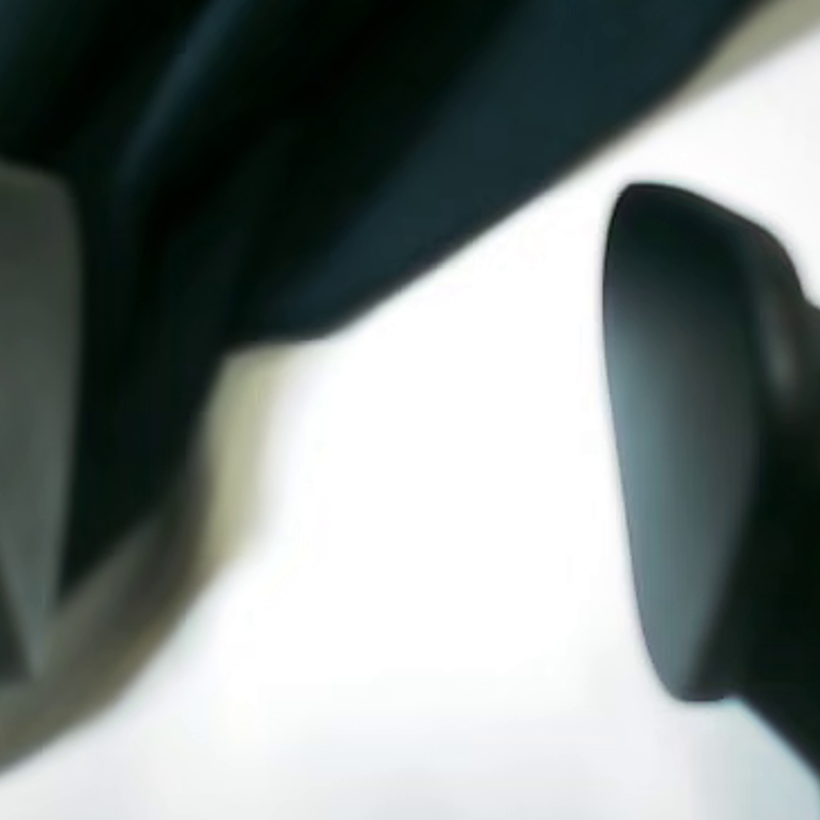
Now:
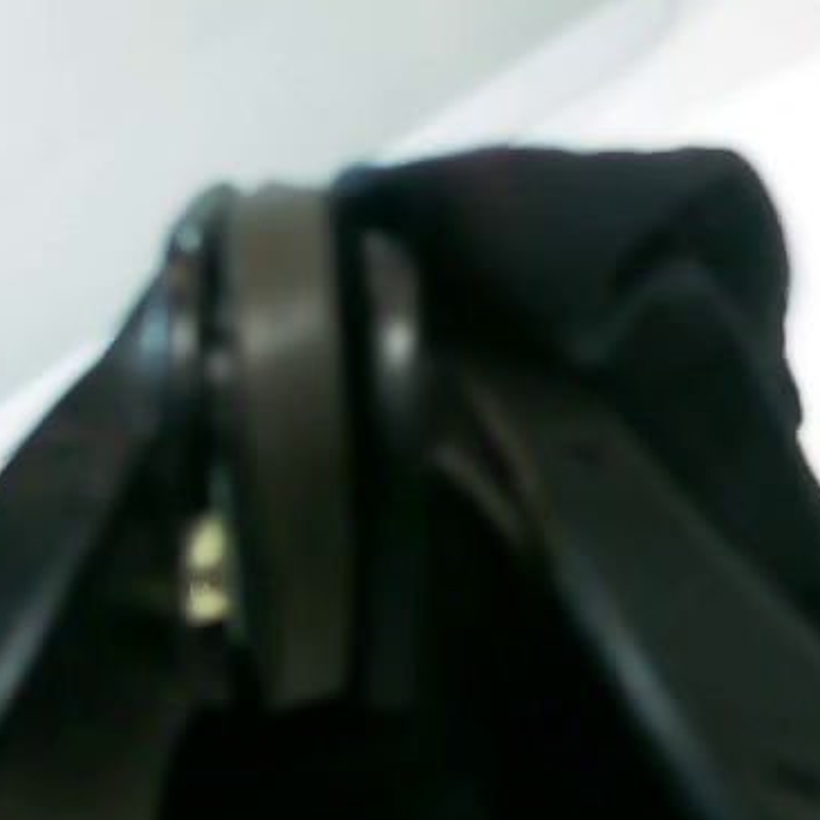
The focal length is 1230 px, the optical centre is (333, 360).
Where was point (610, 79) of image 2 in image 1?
out of view
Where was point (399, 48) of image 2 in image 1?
out of view
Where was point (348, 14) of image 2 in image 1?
out of view
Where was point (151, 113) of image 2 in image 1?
out of view
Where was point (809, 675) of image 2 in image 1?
on the gripper
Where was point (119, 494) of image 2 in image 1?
on the gripper
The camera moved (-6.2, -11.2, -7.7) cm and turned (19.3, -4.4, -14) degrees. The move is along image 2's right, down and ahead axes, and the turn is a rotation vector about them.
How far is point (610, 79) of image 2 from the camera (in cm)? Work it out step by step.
Same point in image 1: out of view, so can't triangulate
Depth by eye ≈ 55.8 cm
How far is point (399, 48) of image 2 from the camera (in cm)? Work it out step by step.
Same point in image 1: out of view, so can't triangulate
Depth by eye ≈ 62.4 cm
